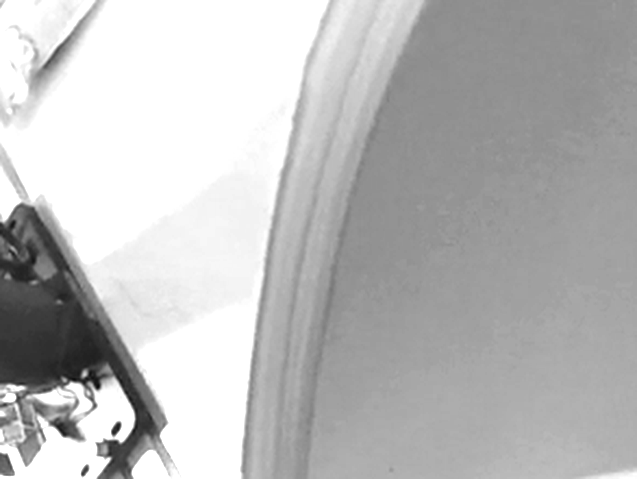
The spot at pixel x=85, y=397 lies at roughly 18.9 inches from the camera.
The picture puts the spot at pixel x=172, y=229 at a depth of 18.5 inches.
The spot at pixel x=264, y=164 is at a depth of 17.1 inches.
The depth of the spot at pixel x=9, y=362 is 18.2 inches.
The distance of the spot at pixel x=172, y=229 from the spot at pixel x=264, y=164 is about 2.8 inches.
